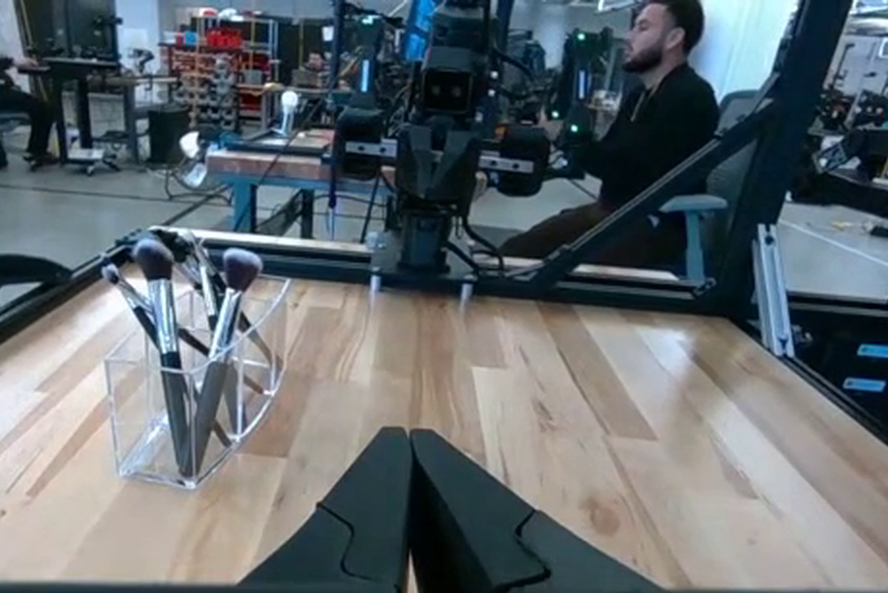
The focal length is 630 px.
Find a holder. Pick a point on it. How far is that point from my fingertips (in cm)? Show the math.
Where the fingertips would meet: pixel (417, 464), depth ≈ 11.0 cm
Holder: pixel (168, 454), depth ≈ 39.6 cm
Forward = object depth - fingertip depth = 39.6 - 11.0 = 28.6 cm
Right of the fingertips ≈ -13.1 cm
Down from the fingertips ≈ 4.4 cm
Distance = sqrt(forward^2 + right^2 + down^2) = sqrt(28.6^2 + (-13.1)^2 + 4.4^2) = 31.8 cm
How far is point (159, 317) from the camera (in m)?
0.376
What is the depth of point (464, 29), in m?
0.528
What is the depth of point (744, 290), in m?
0.706
